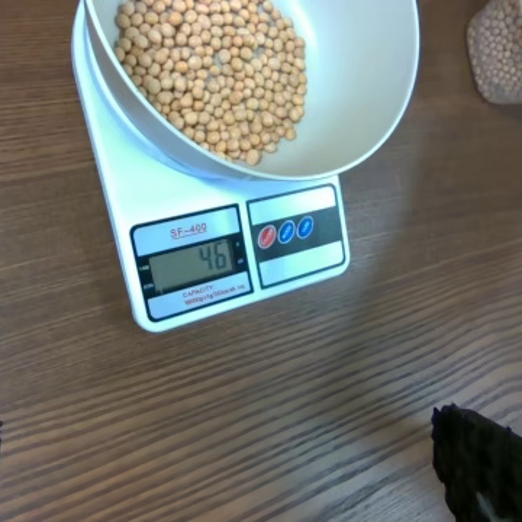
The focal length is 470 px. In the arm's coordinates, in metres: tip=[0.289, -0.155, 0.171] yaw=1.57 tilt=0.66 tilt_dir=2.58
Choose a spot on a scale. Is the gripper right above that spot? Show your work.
Scale: pixel (228, 241)
Where the gripper would land: (101, 347)
Error right in the image ≈ 0.068 m
Error up in the image ≈ 0.062 m
Image right, in the arm's axes = (cos(yaw), sin(yaw)) = (cos(1.57), sin(1.57)) = (0.001, 1.000)
Image up, in the arm's axes = (-sin(yaw), cos(yaw)) = (-1.000, 0.001)
Move = error right × image right + error up × image up = 0.068 × (0.001, 1.000) + 0.062 × (-1.000, 0.001) = (-0.062, 0.068) m
Goal = tip + move = (0.289, -0.155) + (-0.062, 0.068) = (0.227, -0.087) m
Length of the move = √((-0.062)² + 0.068²) = 0.092 m
Lined up (within 0.02 m)? 0.092 ≥ 0.02, so no
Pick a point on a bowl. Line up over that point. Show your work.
Bowl: pixel (360, 34)
Where the gripper would land: (101, 347)
Error right in the image ≈ 0.124 m
Error up in the image ≈ 0.176 m
Image right, in the arm's axes = (cos(yaw), sin(yaw)) = (cos(1.57), sin(1.57)) = (0.001, 1.000)
Image up, in the arm's axes = (-sin(yaw), cos(yaw)) = (-1.000, 0.001)
Move = error right × image right + error up × image up = 0.124 × (0.001, 1.000) + 0.176 × (-1.000, 0.001) = (-0.176, 0.124) m
Goal = tip + move = (0.289, -0.155) + (-0.176, 0.124) = (0.113, -0.031) m
Length of the move = √((-0.176)² + 0.124²) = 0.215 m
Lined up before moving (within 0.02 m)? 0.215 ≥ 0.02, so no
